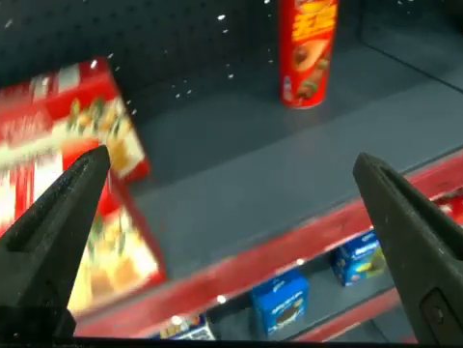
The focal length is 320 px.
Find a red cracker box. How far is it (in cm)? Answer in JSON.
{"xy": [57, 111], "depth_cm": 32.4}
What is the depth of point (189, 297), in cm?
32.6
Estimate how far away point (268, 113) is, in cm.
47.3
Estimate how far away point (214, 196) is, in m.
0.38
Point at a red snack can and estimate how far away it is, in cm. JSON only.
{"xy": [308, 15], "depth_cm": 37.5}
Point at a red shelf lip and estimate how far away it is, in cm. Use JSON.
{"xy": [183, 298], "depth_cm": 32.4}
